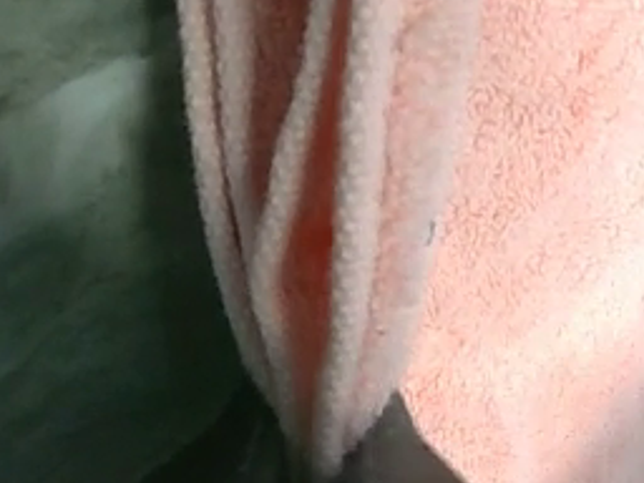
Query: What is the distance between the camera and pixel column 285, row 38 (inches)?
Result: Approximately 4.2 in.
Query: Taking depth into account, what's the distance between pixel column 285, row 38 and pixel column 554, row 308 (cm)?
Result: Approximately 9.0 cm.
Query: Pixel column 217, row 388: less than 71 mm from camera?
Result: No.
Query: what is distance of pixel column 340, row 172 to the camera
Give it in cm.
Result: Approximately 10.4 cm.
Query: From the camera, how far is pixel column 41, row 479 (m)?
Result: Approximately 0.128 m.
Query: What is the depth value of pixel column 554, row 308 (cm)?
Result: Approximately 17.7 cm.
